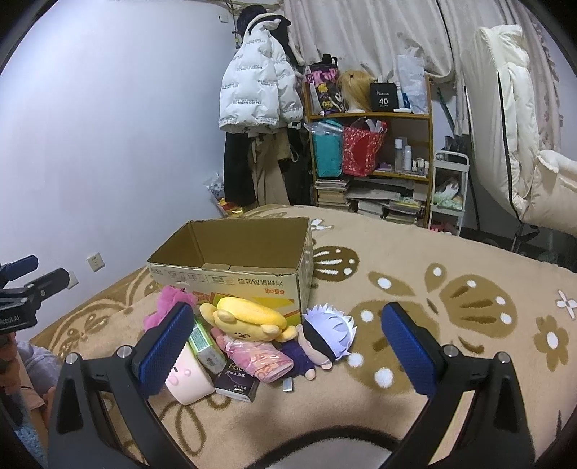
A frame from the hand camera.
10 centimeters — is the pink packet at (260, 357) closer than that to the camera? Reply YES or NO. NO
depth of the green pack at (207, 348) 22.9 centimeters
Compare the depth of the shelf at (401, 176) and the yellow plush at (249, 318). Which is farther? the shelf
From where this photo was taken, how far away is the blanket at (469, 307)? 26.4 centimeters
Order the point at (133, 249) and the dark box at (236, 384) by distance to the camera: which is closest? the dark box at (236, 384)
Straight-line distance, the green pack at (207, 348) to the dark box at (236, 384)? 5.5 centimeters
Find the real distance, not the image one, between the point at (145, 250) and the shelf at (401, 176). 149.4 centimeters
Report the depth value at the point at (442, 293). 30.7 centimeters
